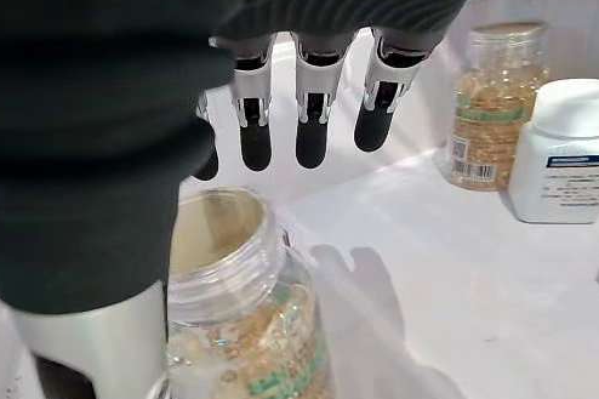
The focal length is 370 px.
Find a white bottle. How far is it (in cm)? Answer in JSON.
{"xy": [563, 153], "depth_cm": 18.7}
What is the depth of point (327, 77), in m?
0.116
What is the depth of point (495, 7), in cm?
22.2
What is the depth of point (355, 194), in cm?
26.4
